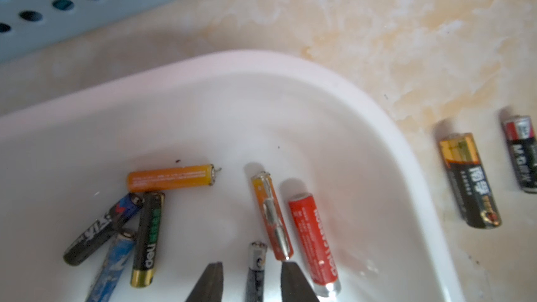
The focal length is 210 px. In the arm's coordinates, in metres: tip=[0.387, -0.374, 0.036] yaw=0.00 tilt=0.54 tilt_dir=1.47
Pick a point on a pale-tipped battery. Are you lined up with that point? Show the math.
Pale-tipped battery: pixel (143, 267)
Going straight down, the gripper lands at: (248, 256)
Offset right in the picture ≈ -0.053 m
Offset up in the picture ≈ -0.002 m
Picture right, in the arm's axes = (cos(yaw), sin(yaw)) = (cos(0.00), sin(0.00)) = (1.000, 0.000)
Picture up, in the arm's axes = (-sin(yaw), cos(yaw)) = (0.000, 1.000)
Move = offset right × picture right + offset up × picture up = -0.053 × (1.000, 0.000) + (-0.002) × (0.000, 1.000) = (-0.053, -0.002) m
Goal = tip + move = (0.387, -0.374) + (-0.053, -0.002) = (0.334, -0.376) m
Distance to move = √((-0.053)² + (-0.002)²) = 0.053 m
Lined up (within 0.02 m)? 0.053 ≥ 0.02, so no
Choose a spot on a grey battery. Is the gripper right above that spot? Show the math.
Grey battery: pixel (257, 251)
Going straight down, the gripper lands at: (248, 256)
Offset right in the picture ≈ 0.004 m
Offset up in the picture ≈ 0.003 m
Picture right, in the arm's axes = (cos(yaw), sin(yaw)) = (cos(0.00), sin(0.00)) = (1.000, 0.000)
Picture up, in the arm's axes = (-sin(yaw), cos(yaw)) = (0.000, 1.000)
Move = offset right × picture right + offset up × picture up = 0.004 × (1.000, 0.000) + 0.003 × (0.000, 1.000) = (0.004, 0.003) m
Goal = tip + move = (0.387, -0.374) + (0.004, 0.003) = (0.391, -0.371) m
Distance to move = √(0.004² + 0.003²) = 0.005 m
Lined up (within 0.02 m)? 0.005 < 0.02, so yes
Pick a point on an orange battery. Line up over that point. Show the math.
Orange battery: pixel (198, 175)
Going straight down, the gripper lands at: (248, 256)
Offset right in the picture ≈ -0.026 m
Offset up in the picture ≈ 0.041 m
Picture right, in the arm's axes = (cos(yaw), sin(yaw)) = (cos(0.00), sin(0.00)) = (1.000, 0.000)
Picture up, in the arm's axes = (-sin(yaw), cos(yaw)) = (0.000, 1.000)
Move = offset right × picture right + offset up × picture up = -0.026 × (1.000, 0.000) + 0.041 × (0.000, 1.000) = (-0.026, 0.041) m
Goal = tip + move = (0.387, -0.374) + (-0.026, 0.041) = (0.361, -0.333) m
Distance to move = √((-0.026)² + 0.041²) = 0.049 m
Lined up to begin with (within 0.02 m)? 0.049 ≥ 0.02, so no
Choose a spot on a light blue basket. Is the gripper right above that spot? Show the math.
Light blue basket: pixel (13, 11)
Going straight down, the gripper lands at: (248, 256)
Offset right in the picture ≈ -0.100 m
Offset up in the picture ≈ 0.106 m
Picture right, in the arm's axes = (cos(yaw), sin(yaw)) = (cos(0.00), sin(0.00)) = (1.000, 0.000)
Picture up, in the arm's axes = (-sin(yaw), cos(yaw)) = (0.000, 1.000)
Move = offset right × picture right + offset up × picture up = -0.100 × (1.000, 0.000) + 0.106 × (0.000, 1.000) = (-0.100, 0.106) m
Goal = tip + move = (0.387, -0.374) + (-0.100, 0.106) = (0.287, -0.268) m
Distance to move = √((-0.100)² + 0.106²) = 0.146 m
Lined up (within 0.02 m)? 0.146 ≥ 0.02, so no
